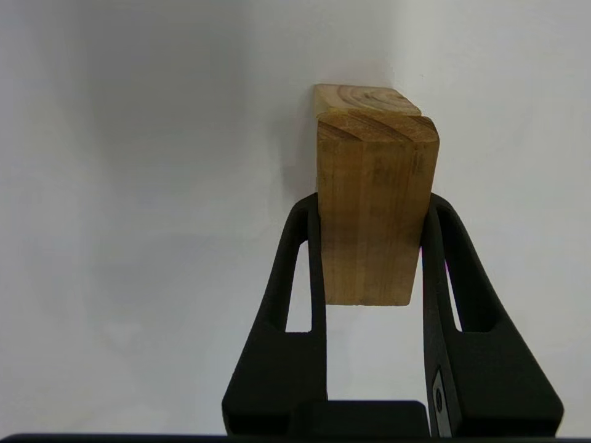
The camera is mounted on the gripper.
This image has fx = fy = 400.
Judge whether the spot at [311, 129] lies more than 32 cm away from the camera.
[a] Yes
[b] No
b
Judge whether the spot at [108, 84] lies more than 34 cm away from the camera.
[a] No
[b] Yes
a
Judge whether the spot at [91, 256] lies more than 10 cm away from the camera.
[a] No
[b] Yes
b
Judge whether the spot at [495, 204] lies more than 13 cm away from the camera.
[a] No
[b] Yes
b
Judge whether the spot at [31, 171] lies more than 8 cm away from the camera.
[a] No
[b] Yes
b
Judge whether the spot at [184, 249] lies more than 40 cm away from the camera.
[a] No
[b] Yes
a
